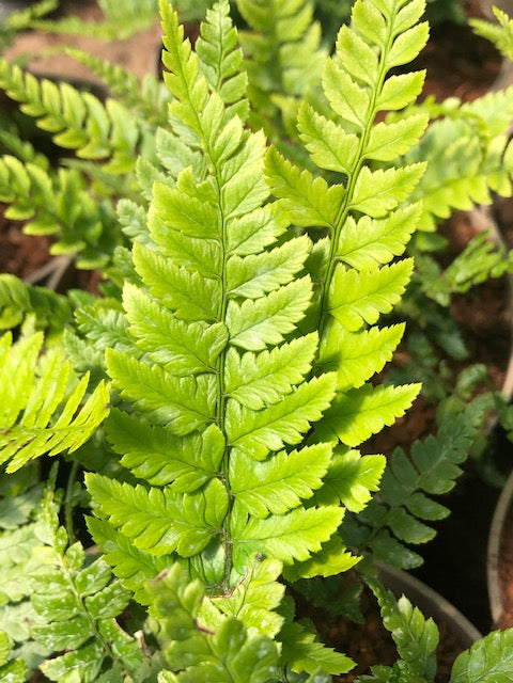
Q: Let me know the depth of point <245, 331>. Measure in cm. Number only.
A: 38.1
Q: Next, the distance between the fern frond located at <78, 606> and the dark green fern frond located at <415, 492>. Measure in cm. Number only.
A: 17.9
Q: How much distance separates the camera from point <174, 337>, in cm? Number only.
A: 37.7
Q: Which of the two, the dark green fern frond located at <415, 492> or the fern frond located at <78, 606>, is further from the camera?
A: dark green fern frond
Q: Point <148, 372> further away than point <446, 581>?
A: No
